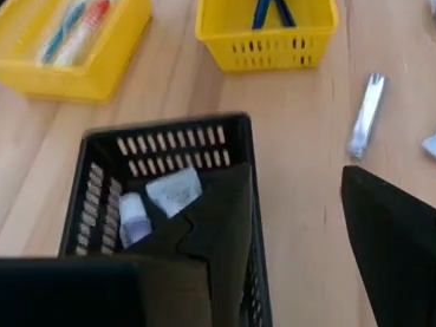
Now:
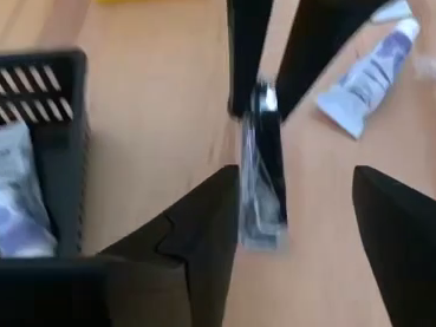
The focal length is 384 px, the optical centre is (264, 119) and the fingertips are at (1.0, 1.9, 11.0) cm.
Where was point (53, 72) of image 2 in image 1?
[223, 130]
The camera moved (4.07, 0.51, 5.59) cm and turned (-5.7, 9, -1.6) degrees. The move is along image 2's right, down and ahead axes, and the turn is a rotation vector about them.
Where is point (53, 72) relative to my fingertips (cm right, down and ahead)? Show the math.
Same point in image 1: (223, 130)
Lens distortion: small
Corrected for the turn = (223, 130) rotated by (5.7, -9, 1.6) degrees = (160, 89)
Disparity in x = 160 - 53 = 107 px
Pixels from centre = 160 - 264 = -104 px
Depth = (focal length · move right - pixels from centre · move ahead) / disparity = (384 · 4.07 - (-104) · 5.59) / 107 = (1562.88 - (-581.36)) / 107 = 2144.24 / 107 = 20.0 cm
Right of the camera = (x - centre x) · depth / focal length = (53 - 264) · 20.0 / 384 = -11.0 cm
Down from the camera = (y - centre y) · depth / focal length = (72 - 119) · 20.0 / 384 = -2.4 cm
From the fingertips = (right, down, depth) - fingertips = (-11.0, -2.4, 20.0) - (1.0, 1.9, 11.0) = (-12.0, -4.3, 9.0) cm
If I closed now, would that point be between the fingertips? no
